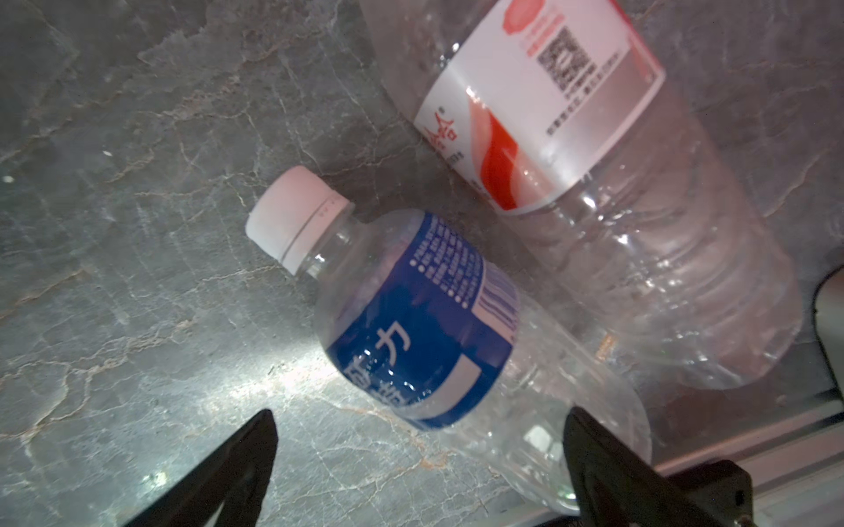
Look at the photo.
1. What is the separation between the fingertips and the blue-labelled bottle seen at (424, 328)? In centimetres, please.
The blue-labelled bottle seen at (424, 328) lies roughly 3.3 cm from the fingertips.
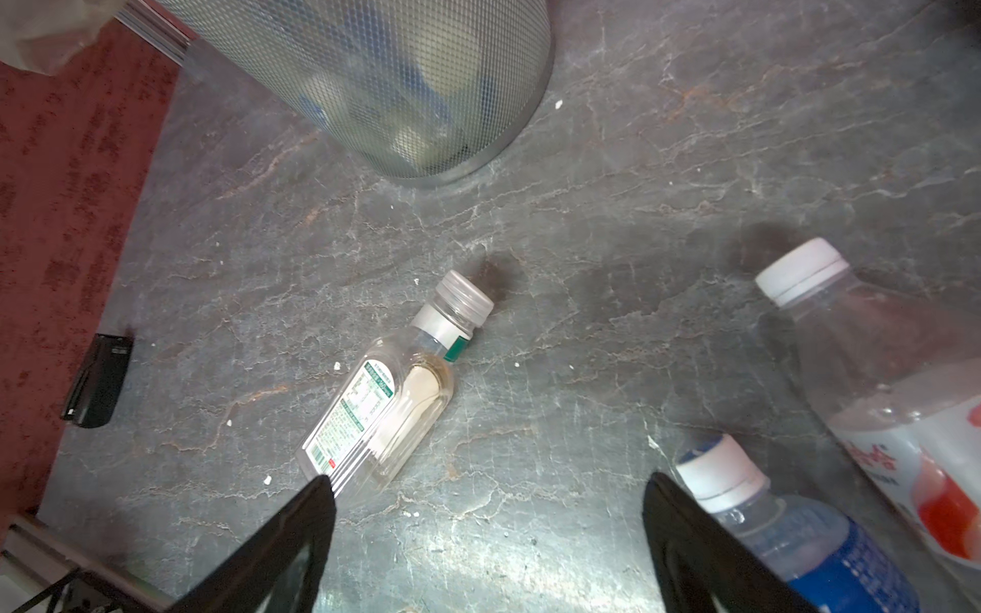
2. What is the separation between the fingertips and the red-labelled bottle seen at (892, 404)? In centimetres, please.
The red-labelled bottle seen at (892, 404) lies roughly 16.3 cm from the fingertips.
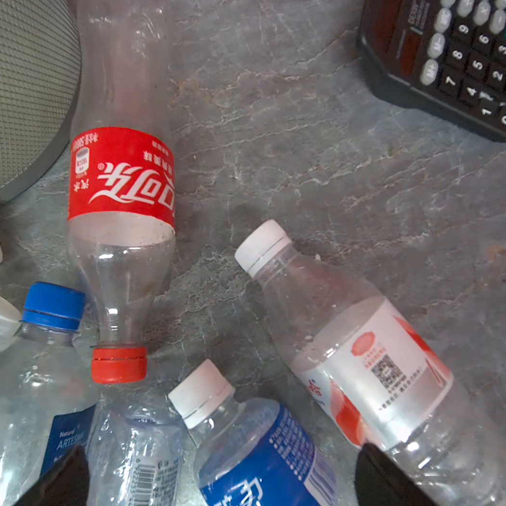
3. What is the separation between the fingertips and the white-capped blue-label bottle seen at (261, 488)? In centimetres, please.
The white-capped blue-label bottle seen at (261, 488) lies roughly 6.9 cm from the fingertips.
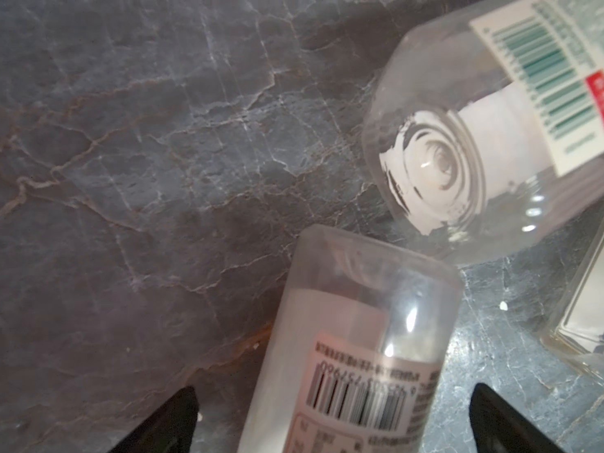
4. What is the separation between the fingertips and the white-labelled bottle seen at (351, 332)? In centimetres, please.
The white-labelled bottle seen at (351, 332) lies roughly 3.6 cm from the fingertips.
